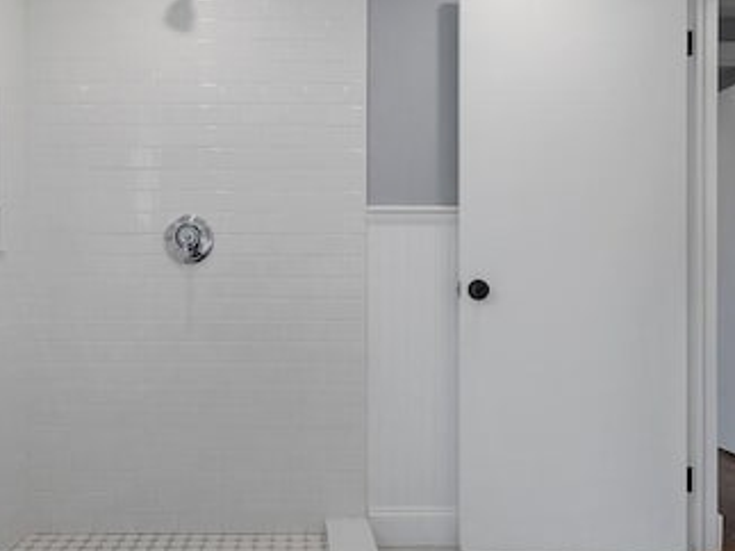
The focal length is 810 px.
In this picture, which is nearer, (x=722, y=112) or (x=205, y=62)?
(x=205, y=62)

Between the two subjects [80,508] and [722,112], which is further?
[722,112]

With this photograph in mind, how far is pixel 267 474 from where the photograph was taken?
3.10 metres

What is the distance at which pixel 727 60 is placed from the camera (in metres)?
4.77

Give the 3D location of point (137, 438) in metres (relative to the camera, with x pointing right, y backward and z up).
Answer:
(-0.90, -3.05, -0.63)

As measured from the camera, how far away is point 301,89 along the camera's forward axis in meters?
3.13

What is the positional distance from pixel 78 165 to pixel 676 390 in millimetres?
2393

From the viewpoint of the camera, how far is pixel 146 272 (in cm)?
307

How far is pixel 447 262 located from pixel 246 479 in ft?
3.77

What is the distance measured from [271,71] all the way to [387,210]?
70 centimetres

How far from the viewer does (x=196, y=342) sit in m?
3.08

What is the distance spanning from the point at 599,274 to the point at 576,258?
10cm

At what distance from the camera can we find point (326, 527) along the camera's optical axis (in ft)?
9.95

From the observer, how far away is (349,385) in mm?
3143

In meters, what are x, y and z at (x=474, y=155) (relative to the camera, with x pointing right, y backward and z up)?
(0.39, -3.05, 0.44)

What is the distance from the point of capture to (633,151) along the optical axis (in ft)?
10.0

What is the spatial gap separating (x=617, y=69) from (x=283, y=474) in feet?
6.41

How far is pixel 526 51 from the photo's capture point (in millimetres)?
3047

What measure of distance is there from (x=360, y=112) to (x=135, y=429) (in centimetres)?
151

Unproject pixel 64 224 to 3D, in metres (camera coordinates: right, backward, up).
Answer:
(-1.18, -3.04, 0.20)

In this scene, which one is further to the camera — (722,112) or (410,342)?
(722,112)
